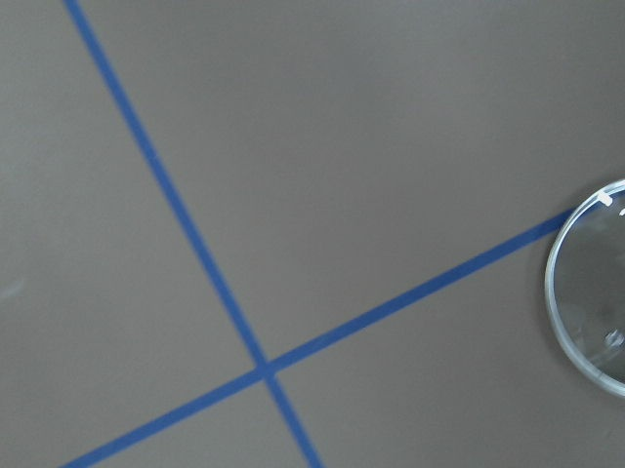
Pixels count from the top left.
From where this photo was taken, how far away is point <340, 159>? Say it as you would aloud. -> Thirty-five centimetres
Are the camera and point <223, 18> separated by more than 90 centimetres? True or false? -> False
Please tell me the depth of point <280, 182> as seen from the camera. Say it as you would aloud. -> Thirty-five centimetres
Need depth of point <143, 205> from the camera. Say it as you would aloud. -> Thirty-five centimetres
